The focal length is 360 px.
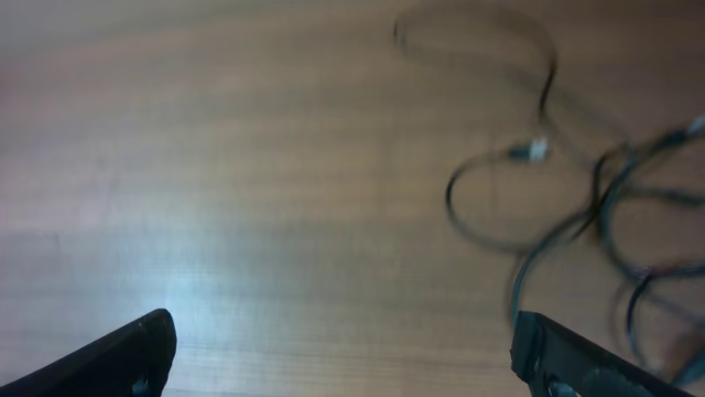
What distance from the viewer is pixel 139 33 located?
24.64 inches

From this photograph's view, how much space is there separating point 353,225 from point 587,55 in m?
0.33

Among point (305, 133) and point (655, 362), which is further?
point (305, 133)

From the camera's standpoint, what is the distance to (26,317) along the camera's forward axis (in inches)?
14.36

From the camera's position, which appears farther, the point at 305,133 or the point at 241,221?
the point at 305,133

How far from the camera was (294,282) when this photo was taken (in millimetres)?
329

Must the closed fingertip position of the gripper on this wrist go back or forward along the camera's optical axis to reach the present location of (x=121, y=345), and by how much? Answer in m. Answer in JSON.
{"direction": "back", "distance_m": 0.022}

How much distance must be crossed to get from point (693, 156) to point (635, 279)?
0.14m

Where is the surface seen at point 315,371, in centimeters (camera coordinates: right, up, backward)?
(-2.7, -14.0, -28.7)

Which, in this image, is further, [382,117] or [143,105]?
[143,105]

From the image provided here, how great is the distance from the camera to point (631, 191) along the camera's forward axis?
313 mm

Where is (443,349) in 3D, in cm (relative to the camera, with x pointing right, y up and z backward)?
(7.3, -11.8, -27.7)

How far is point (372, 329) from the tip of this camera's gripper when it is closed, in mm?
214

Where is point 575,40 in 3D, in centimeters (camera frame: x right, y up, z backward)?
(26.8, 18.6, -41.9)

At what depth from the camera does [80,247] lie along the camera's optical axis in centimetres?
39.9

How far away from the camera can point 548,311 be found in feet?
0.91

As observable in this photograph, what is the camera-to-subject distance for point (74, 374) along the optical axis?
0.06 m

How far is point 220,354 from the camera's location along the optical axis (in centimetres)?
30.8

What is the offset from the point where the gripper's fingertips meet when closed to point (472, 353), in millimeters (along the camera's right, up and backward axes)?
(94, -85, -177)

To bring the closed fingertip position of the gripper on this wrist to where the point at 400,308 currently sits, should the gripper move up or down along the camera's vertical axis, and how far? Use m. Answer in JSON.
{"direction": "down", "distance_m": 0.058}

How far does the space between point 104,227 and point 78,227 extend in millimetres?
36

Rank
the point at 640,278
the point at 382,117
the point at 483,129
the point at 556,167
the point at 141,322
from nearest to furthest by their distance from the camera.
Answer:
the point at 141,322, the point at 640,278, the point at 556,167, the point at 483,129, the point at 382,117

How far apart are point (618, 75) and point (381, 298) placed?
349mm

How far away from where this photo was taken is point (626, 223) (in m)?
0.30

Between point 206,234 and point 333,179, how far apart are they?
0.15m

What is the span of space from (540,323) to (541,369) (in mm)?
11

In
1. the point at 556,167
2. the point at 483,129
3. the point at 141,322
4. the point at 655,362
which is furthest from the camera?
the point at 483,129
